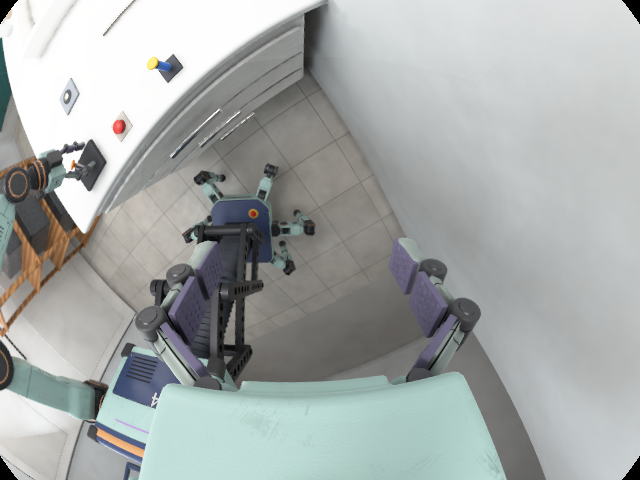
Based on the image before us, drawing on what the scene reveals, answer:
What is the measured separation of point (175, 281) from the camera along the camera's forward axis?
0.313ft

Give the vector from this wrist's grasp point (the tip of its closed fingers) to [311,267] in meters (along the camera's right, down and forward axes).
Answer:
(-0.053, 0.188, 1.520)

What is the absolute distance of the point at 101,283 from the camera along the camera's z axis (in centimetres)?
154.7

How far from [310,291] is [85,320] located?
2094 millimetres

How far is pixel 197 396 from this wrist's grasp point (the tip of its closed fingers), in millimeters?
106

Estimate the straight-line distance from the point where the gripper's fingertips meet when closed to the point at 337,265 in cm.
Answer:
154.3

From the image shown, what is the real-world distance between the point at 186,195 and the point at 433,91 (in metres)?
1.481

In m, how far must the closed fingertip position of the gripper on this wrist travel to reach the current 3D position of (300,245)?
1.430

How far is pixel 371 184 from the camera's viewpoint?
1.387 metres

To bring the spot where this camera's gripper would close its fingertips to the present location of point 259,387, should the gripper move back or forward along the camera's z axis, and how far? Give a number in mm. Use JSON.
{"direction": "back", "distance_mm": 91}

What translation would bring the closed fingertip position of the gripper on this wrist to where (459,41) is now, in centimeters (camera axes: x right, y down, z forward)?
(15.1, -21.3, 0.6)

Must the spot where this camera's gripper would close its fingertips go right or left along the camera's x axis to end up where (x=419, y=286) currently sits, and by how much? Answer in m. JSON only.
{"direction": "right", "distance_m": 0.057}

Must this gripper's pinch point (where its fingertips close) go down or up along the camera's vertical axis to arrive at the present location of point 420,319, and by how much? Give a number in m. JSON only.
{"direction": "down", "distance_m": 0.030}

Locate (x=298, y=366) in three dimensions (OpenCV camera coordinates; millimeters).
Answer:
(-240, 1411, 2327)

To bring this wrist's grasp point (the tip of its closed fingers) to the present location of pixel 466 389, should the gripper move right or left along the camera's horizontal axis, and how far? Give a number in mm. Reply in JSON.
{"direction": "right", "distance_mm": 44}

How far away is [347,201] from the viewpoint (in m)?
1.432

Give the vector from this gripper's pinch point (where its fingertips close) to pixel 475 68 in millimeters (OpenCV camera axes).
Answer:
(169, -187, 16)

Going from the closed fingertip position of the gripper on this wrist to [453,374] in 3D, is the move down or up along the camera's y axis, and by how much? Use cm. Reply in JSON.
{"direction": "down", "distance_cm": 2.5}

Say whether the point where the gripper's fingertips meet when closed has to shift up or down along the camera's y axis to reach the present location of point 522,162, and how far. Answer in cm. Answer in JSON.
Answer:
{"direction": "up", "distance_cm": 9.4}

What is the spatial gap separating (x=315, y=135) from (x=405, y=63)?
101.2 cm
